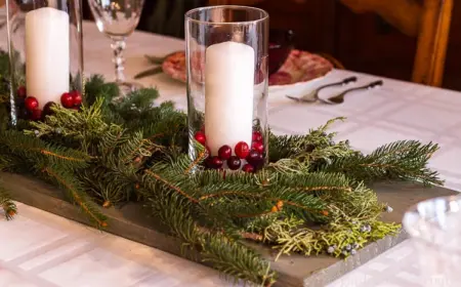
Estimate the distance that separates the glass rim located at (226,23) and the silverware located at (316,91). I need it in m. 0.571 meters
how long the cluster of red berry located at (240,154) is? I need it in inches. 3.4 inches
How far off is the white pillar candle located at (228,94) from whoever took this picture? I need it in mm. 1574 millimeters
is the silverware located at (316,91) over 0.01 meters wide Yes
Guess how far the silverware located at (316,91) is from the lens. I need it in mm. 2089 millimeters
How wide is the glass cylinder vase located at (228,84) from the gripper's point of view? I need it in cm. 9.5 centimeters
